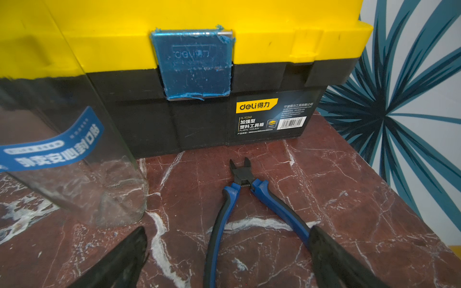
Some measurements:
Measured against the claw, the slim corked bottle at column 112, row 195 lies left.
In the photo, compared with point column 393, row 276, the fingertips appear higher.
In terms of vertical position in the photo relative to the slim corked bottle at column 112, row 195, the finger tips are further down.
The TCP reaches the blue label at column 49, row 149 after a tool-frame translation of 10 cm left, 4 cm up and 2 cm forward.
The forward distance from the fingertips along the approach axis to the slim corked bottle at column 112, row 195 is 4 cm.
